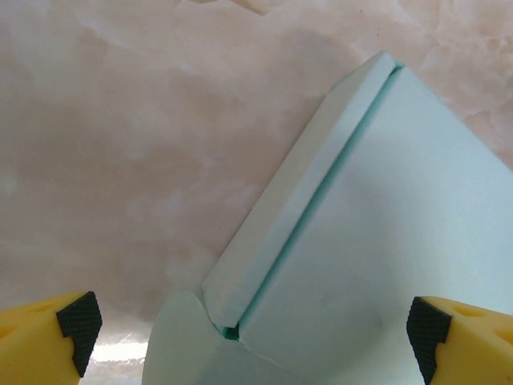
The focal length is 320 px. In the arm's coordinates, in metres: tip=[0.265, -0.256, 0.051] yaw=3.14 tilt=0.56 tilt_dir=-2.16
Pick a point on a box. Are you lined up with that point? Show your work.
Box: at (385, 208)
Going straight down, the gripper lands at: (253, 310)
Gap right in the picture ≈ 0.041 m
Gap up in the picture ≈ 0.029 m
Picture right, in the arm's axes = (cos(yaw), sin(yaw)) = (cos(3.14), sin(3.14)) = (-1.000, 0.002)
Picture up, in the arm's axes = (-sin(yaw), cos(yaw)) = (-0.002, -1.000)
Move = gap right · picture right + gap up · picture up = 0.041 · (-1.000, 0.002) + 0.029 · (-0.002, -1.000) = (-0.041, -0.029) m
Target = tip + move = (0.265, -0.256) + (-0.041, -0.029) = (0.224, -0.285) m
Distance to move = √((-0.041)² + (-0.029)²) = 0.050 m
Lined up (within 0.02 m)? 0.050 ≥ 0.02, so no
